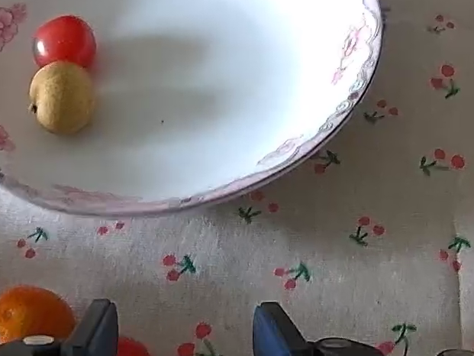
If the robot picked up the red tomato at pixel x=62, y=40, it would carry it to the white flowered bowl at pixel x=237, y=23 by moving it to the right in the frame.
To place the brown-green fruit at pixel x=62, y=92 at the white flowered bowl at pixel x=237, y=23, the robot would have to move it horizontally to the right in the image.
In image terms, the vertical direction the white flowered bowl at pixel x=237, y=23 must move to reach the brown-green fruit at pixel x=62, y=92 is down.
